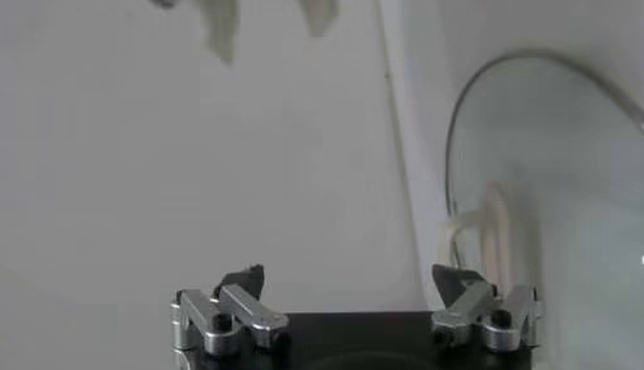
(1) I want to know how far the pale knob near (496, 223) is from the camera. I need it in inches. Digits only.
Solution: 13.7
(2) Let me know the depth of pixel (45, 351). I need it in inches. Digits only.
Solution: 23.4
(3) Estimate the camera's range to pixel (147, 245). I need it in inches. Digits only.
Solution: 22.8
